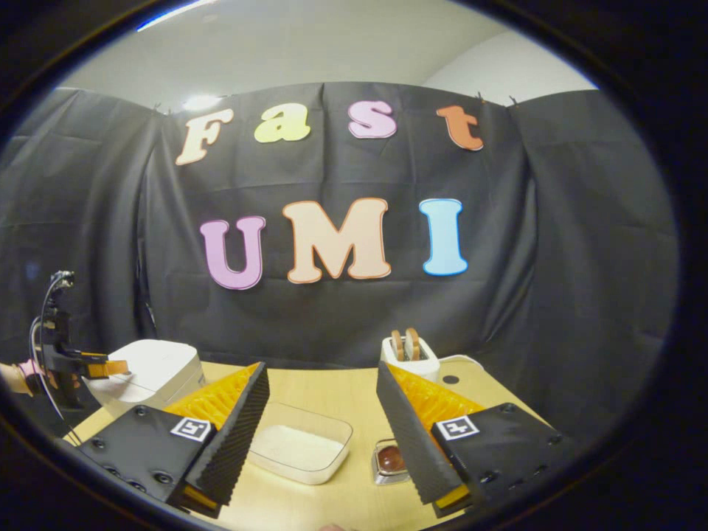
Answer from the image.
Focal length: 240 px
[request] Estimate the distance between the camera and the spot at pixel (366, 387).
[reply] 62.5 cm.
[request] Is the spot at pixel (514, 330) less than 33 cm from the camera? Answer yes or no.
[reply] No.
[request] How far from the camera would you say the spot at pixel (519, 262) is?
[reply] 77.5 cm.
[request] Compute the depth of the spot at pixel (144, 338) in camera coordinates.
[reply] 63.4 cm.
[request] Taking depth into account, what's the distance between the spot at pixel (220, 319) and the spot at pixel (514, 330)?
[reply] 119.8 cm.
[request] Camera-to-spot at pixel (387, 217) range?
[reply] 80.6 cm.
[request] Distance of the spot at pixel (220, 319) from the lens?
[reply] 79.0 cm.
